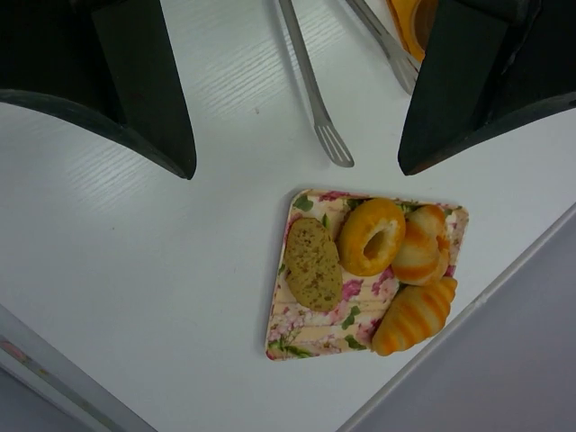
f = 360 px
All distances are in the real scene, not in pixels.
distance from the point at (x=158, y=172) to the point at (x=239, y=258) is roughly 12 centimetres
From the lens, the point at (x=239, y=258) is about 38 centimetres away.
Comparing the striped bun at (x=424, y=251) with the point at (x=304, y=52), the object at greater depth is the striped bun at (x=424, y=251).
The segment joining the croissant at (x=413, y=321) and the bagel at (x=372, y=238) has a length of 13 centimetres.
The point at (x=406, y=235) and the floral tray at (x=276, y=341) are 20 centimetres apart.
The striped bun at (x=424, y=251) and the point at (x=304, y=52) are 27 centimetres apart.
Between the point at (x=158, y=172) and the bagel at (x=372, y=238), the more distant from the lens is the bagel at (x=372, y=238).
